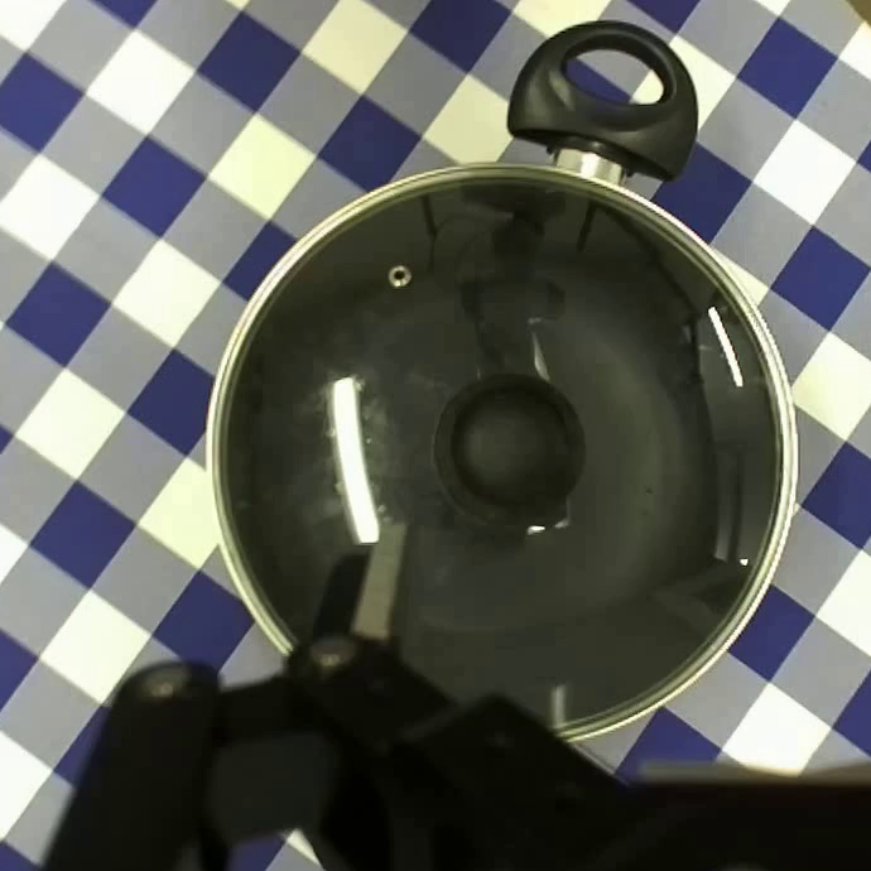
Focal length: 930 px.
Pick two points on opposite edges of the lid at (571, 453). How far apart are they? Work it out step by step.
Actual size ≈ 25.0 cm
Endpoints: (238, 349), (779, 518)
Size in the image = √((779 − 238)² + (518 − 349)²) = 567 px
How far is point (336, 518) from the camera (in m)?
0.460
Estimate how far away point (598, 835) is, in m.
0.080
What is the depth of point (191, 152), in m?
0.500
